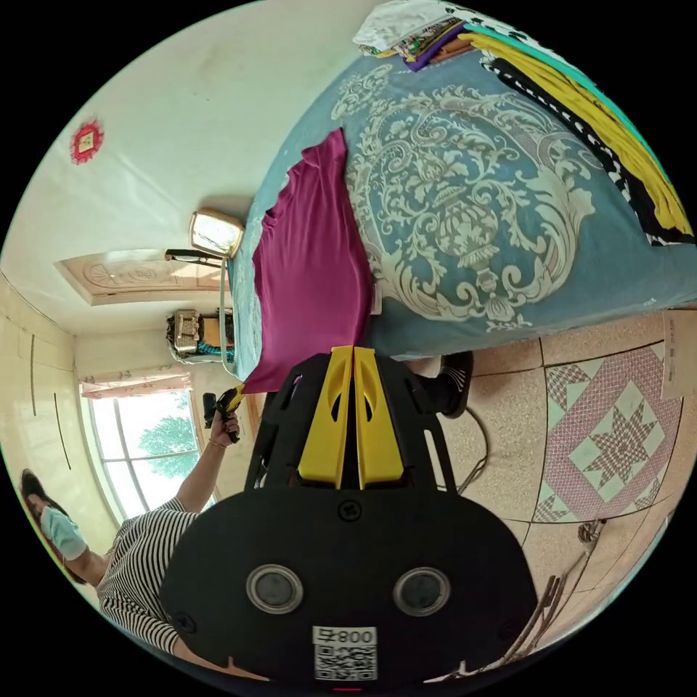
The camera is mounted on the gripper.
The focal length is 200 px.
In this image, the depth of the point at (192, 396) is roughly 3050 mm.
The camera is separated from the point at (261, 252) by 803 mm.
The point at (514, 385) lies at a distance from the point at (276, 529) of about 855 mm.
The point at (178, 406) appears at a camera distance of 2920 mm.
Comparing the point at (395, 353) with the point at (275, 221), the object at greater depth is the point at (275, 221).
